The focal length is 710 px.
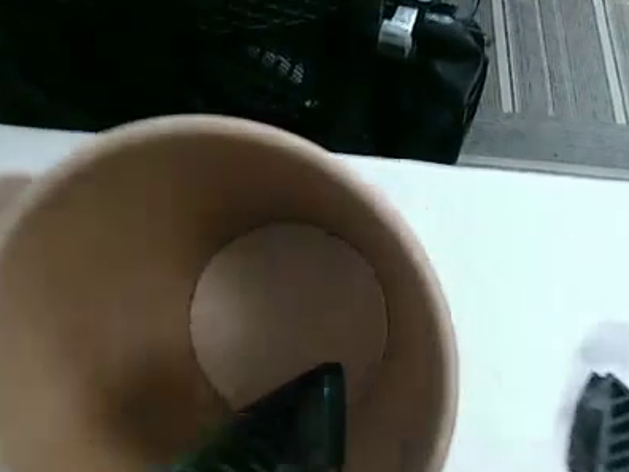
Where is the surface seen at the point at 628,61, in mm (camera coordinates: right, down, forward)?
(673, -376, 1513)

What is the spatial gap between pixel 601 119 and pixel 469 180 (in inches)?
44.36

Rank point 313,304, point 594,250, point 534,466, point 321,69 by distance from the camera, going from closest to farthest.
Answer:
point 313,304 < point 534,466 < point 594,250 < point 321,69

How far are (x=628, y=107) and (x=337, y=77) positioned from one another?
3.212 feet

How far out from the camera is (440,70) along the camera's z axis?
742 mm

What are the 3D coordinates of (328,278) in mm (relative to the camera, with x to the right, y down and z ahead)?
(3, 11, 185)

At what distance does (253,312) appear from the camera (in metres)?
0.188

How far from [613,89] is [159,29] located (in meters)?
1.082

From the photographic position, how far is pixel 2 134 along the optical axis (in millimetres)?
434

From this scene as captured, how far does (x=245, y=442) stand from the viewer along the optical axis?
107 mm

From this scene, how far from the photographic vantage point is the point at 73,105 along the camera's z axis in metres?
0.829

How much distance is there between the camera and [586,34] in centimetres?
155.3

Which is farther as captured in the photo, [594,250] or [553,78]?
[553,78]

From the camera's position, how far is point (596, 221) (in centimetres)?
41.2

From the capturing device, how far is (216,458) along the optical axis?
0.103 meters

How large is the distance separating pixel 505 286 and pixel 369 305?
0.734 ft

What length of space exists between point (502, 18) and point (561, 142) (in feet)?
1.131

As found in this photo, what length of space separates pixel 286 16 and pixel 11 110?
374 millimetres

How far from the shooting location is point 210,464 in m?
0.102

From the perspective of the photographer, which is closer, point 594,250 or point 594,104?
point 594,250

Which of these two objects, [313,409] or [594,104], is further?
[594,104]

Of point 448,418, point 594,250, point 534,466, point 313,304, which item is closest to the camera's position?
point 448,418

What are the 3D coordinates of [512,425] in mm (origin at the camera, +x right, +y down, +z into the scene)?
(99, 95, 347)
